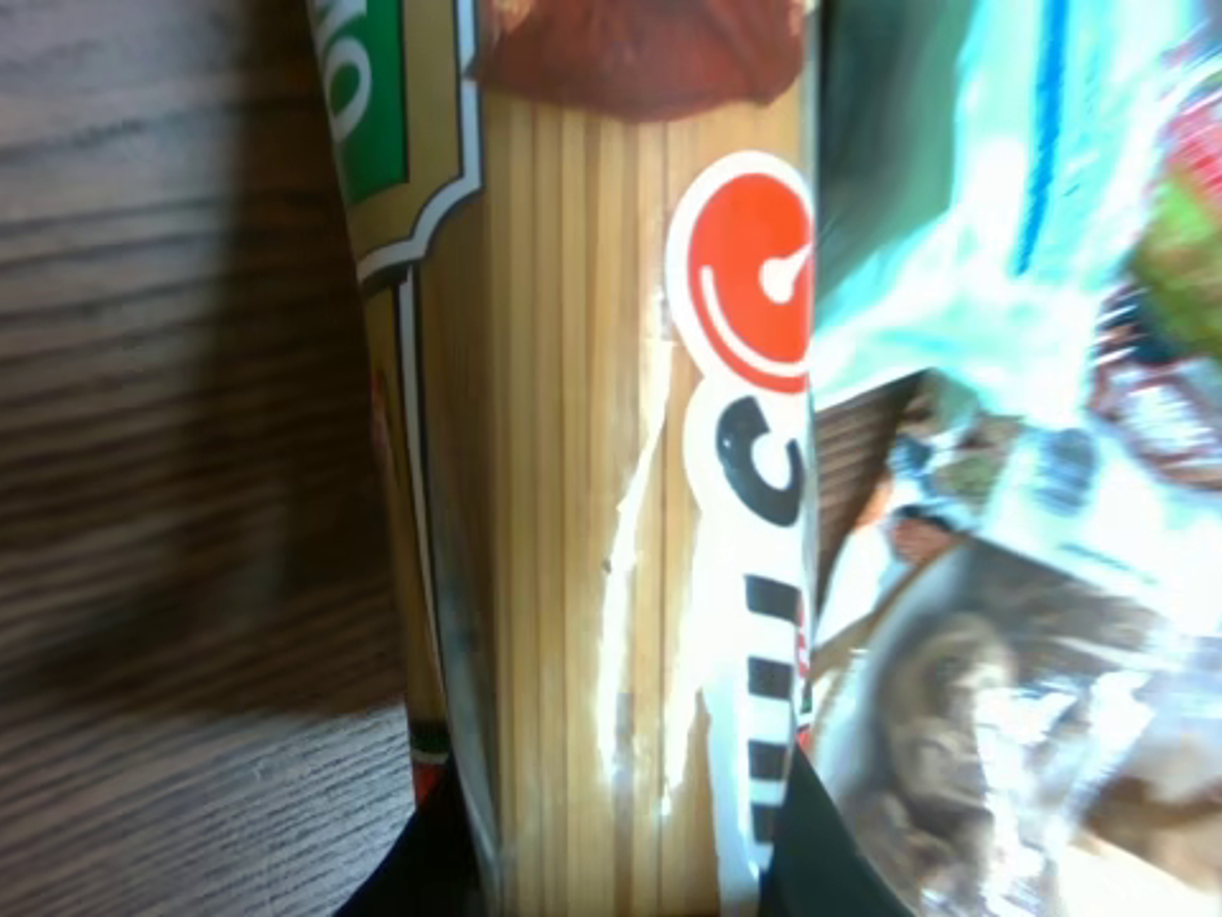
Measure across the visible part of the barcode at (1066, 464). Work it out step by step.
Real size ≈ 1.9 cm
Endpoints: (1059, 515), (1071, 429)
Size in pixels = sqrt((1071 - 1059)^2 + (515 - 429)^2) = 87 px
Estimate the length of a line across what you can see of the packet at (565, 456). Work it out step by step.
Real size ≈ 3.5 cm
Endpoints: (391, 459), (811, 453)
Size in pixels = sqrt((811 - 391)^2 + (459 - 453)^2) = 420 px
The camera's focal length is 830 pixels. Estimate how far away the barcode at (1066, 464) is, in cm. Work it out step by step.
Depth = focal length * real size / size in pixels = 830 * 1.9 / 87 = 18.1 cm
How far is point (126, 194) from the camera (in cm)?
12.1
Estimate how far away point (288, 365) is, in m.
0.13
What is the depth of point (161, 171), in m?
0.12
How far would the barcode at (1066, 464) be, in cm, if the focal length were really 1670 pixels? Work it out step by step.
Depth = focal length * real size / size in pixels = 1670 * 1.9 / 87 = 36.5 cm
